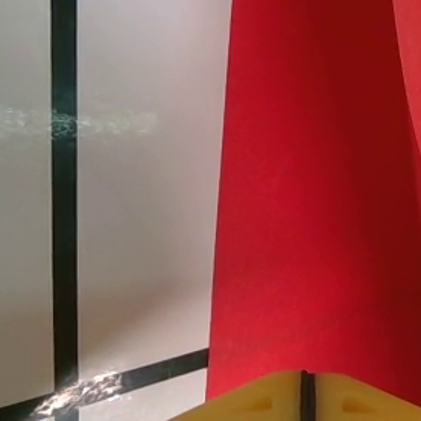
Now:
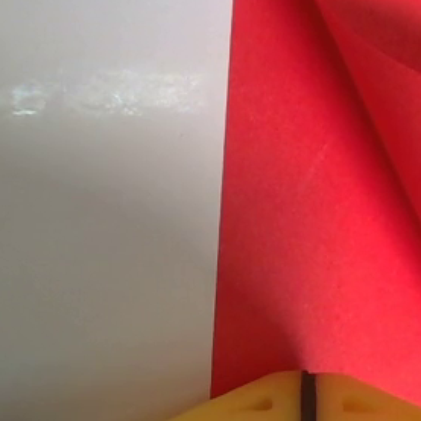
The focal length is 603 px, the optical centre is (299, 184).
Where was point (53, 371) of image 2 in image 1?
[137, 247]
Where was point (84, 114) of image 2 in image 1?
[177, 74]
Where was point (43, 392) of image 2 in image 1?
[129, 261]
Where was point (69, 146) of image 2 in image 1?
[166, 94]
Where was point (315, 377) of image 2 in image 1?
on the gripper
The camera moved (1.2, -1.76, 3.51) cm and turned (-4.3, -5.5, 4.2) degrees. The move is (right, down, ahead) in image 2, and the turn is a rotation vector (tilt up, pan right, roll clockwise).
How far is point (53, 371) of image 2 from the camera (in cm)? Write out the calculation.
In image 1: (137, 247)
Lens distortion: small
With the camera's turn undone = (137, 247) rotated by (4.3, 5.5, -4.2) degrees = (202, 210)
Shift in y = 210 − 371 = -161 px
Pixels from centre = 210 − 184 = 26 px
Depth = (focal length × move down − pixels from centre × move ahead) / shift = (603 × (-1.76) − 26 × 3.51) / (-161) = (-1061.28 − 91.26) / (-161) = -1152.54 / (-161) = 7.2 cm
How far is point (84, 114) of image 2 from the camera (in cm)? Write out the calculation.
In image 1: (177, 74)
Lens distortion: small
With the camera's turn undone = (177, 74) rotated by (4.3, 5.5, -4.2) degrees = (225, 36)
Shift in x = 225 − 84 = 141 px
Pixels from centre = 225 − 299 = -74 px
Depth = (focal length × move right − pixels from centre × move ahead) / shift = (603 × 1.2 − (-74) × 3.51) / 141 = (723.6 − (-259.74)) / 141 = 983.34 / 141 = 7.0 cm
